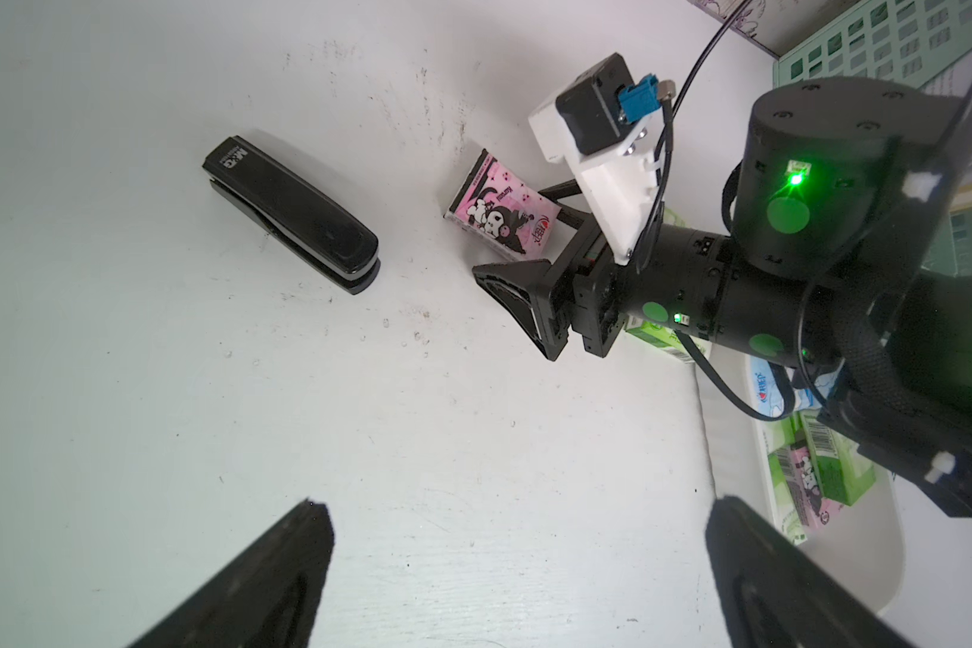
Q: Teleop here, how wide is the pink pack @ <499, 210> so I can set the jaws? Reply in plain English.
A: The true width of the pink pack @ <499, 210> is 2.0 inches.
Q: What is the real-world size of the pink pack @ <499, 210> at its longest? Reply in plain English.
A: Physically, the pink pack @ <499, 210> is about 2.9 inches in length.
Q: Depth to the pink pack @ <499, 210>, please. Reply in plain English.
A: The estimated depth of the pink pack @ <499, 210> from the camera is 12.0 inches.
